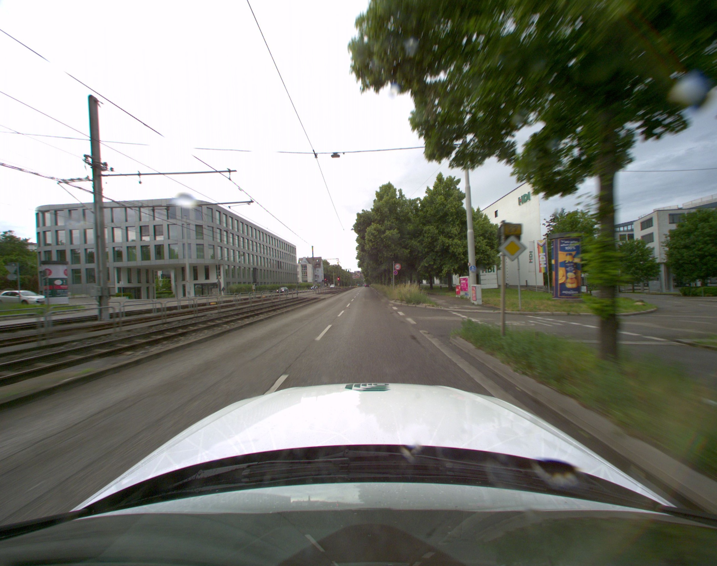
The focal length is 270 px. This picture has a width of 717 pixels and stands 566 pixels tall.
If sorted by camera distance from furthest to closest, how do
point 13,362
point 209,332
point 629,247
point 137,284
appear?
1. point 629,247
2. point 137,284
3. point 209,332
4. point 13,362

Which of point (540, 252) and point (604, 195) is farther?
point (540, 252)

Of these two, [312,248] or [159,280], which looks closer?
[312,248]

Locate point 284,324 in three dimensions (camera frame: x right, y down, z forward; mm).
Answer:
(-3152, 1709, 10741)

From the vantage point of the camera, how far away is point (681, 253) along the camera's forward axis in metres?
32.8

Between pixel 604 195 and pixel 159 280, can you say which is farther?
pixel 159 280

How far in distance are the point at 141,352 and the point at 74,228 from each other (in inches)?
2476

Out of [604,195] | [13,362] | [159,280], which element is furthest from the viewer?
[159,280]

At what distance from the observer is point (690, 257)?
3165cm

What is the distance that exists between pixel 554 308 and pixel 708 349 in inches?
329

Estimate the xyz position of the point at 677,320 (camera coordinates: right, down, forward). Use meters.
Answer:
(12.16, 1.49, 10.38)

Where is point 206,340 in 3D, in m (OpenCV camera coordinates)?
(-4.54, 1.70, 7.76)

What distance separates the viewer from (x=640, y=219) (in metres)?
68.3

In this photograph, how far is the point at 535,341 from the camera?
5.28m

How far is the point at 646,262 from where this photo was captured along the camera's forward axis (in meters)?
55.3

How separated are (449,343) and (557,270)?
13088mm

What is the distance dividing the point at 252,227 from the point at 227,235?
1304cm

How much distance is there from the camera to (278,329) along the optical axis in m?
9.57

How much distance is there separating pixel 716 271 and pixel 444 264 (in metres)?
32.1

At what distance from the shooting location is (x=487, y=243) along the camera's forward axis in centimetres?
2797

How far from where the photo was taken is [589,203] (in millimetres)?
3889

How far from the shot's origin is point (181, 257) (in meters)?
47.8

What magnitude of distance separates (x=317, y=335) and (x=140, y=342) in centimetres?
618
